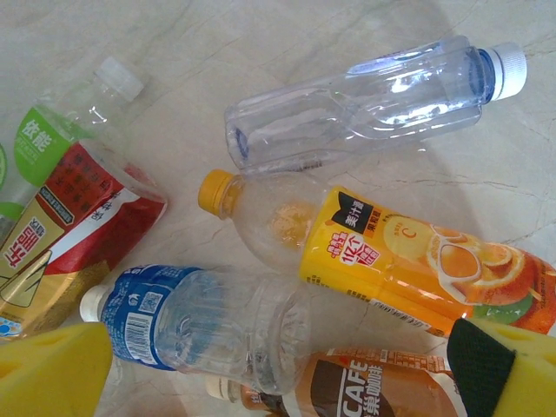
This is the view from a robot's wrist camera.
Quick one, camera's view: which side of the bottle at pixel column 423, row 91 is closer to the gripper, left or right?
left

Were the white cap at pixel column 113, row 71 dragged directly toward the gripper, would it drift left or right in this view?
right

Seen from the camera, would moving leftward make the gripper's sideways miss of the white cap at pixel column 113, row 71 worse?
no

Which vertical edge of the frame is the closest one to the bottle at pixel column 423, row 91, left or right?
right

